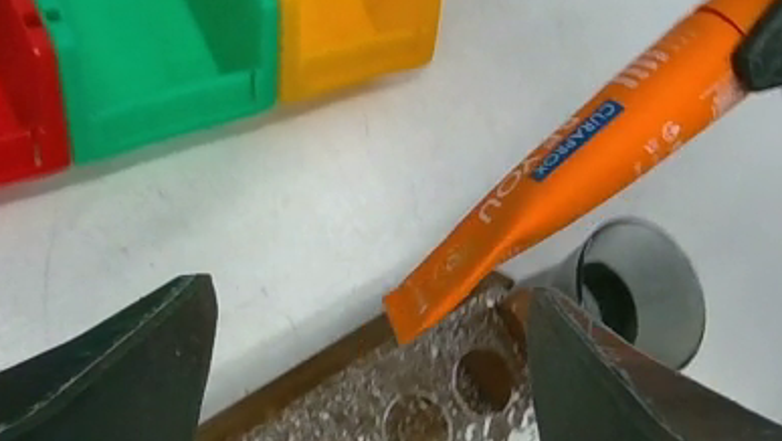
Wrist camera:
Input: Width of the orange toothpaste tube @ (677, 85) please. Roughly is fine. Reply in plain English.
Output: The orange toothpaste tube @ (677, 85) has a width of 0.02 m.
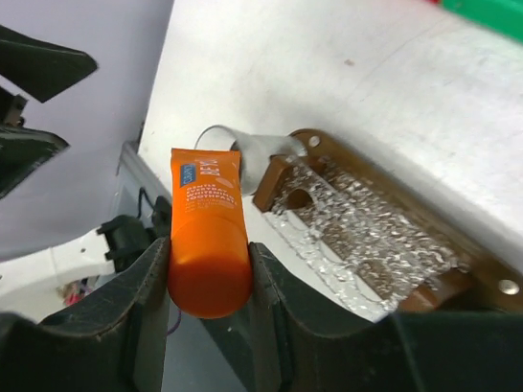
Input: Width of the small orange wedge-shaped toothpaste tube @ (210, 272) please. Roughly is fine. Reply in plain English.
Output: The small orange wedge-shaped toothpaste tube @ (210, 272) has a width of 0.03 m.
